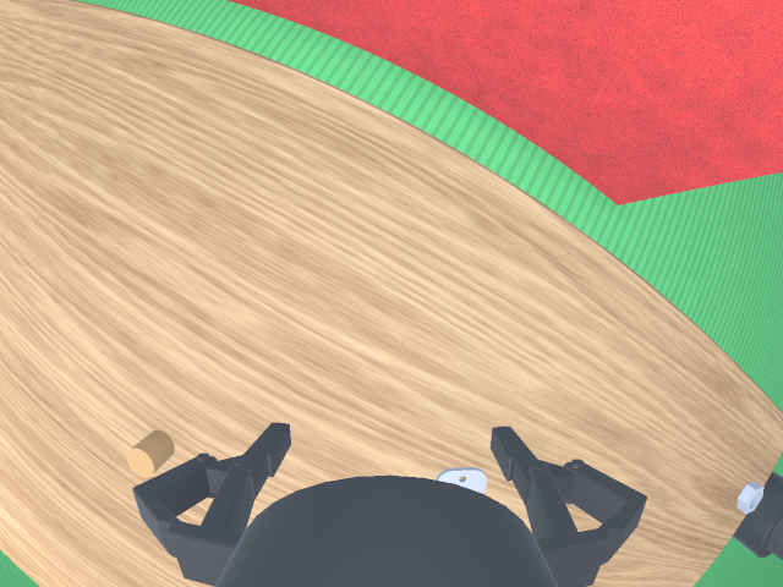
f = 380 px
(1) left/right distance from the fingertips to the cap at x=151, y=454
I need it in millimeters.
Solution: 122 mm to the left
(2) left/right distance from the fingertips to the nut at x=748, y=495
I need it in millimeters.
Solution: 314 mm to the right
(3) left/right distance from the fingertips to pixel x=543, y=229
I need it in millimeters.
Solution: 76 mm to the right
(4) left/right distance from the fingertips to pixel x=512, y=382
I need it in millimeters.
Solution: 61 mm to the right
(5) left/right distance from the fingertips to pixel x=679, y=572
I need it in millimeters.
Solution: 261 mm to the right
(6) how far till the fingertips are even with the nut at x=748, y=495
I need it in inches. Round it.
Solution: 1 in
